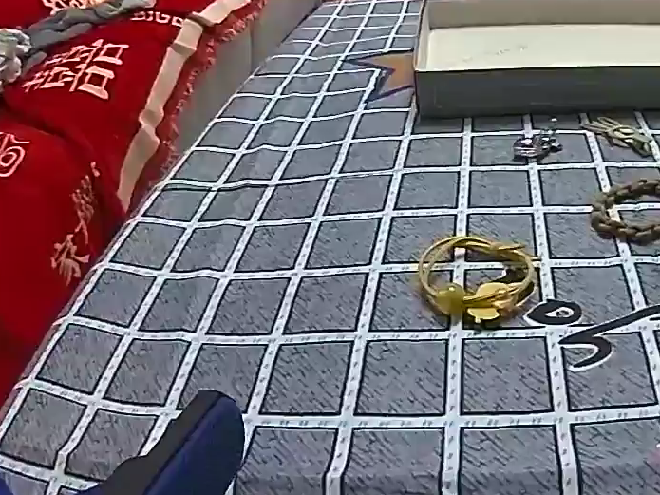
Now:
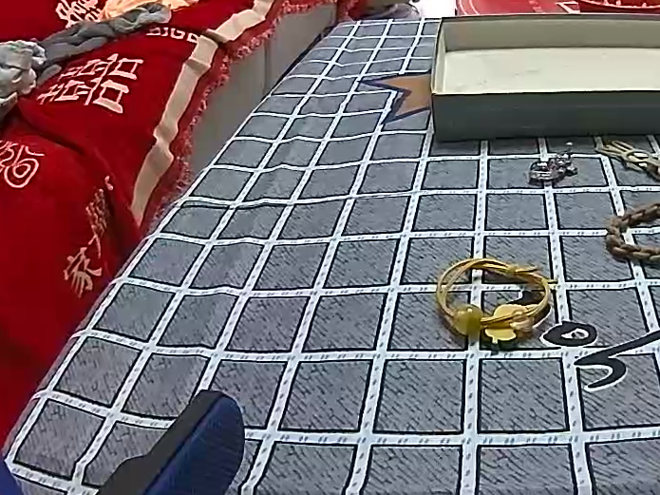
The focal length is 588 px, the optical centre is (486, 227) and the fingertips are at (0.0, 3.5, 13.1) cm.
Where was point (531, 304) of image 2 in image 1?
[514, 282]
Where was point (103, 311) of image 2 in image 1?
[84, 297]
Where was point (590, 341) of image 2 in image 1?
[575, 320]
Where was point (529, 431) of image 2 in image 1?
[512, 412]
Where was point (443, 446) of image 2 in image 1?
[425, 428]
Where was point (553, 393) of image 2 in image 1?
[537, 374]
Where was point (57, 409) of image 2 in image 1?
[40, 397]
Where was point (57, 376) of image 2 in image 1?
[39, 365]
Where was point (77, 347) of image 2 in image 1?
[59, 334]
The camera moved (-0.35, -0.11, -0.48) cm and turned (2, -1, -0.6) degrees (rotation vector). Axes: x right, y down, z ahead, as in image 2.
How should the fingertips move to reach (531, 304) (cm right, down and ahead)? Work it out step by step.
Same point in image 1: (514, 282)
Lens distortion: small
Corrected for the turn = (514, 282) rotated by (-2, 1, 0.6) degrees = (524, 303)
Disparity in x = 524 - 531 = -7 px, too small to triangulate
Depth ~ 26.8 cm
Right of the camera = (x - centre x) * depth / focal length = (531 - 486) * 26.8 / 588 = 2.1 cm
Down from the camera = (y - centre y) * depth / focal length = (304 - 227) * 26.8 / 588 = 3.5 cm
Offset = (right, down, depth) - fingertips = (2.1, 3.5, 26.8) - (0.0, 3.5, 13.1) = (2.1, 0.0, 13.7) cm
Between the fingers? no
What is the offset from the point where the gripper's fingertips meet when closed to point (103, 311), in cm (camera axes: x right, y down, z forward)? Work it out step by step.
Same point in image 1: (84, 297)
Lens distortion: too large to triangulate
Depth ~ 25.8 cm
Right of the camera ~ -20.1 cm
Down from the camera ~ 4.4 cm
Offset = (right, down, depth) - fingertips = (-20.1, 4.4, 25.8) - (0.0, 3.5, 13.1) = (-20.1, 0.9, 12.7) cm
Between the fingers? no
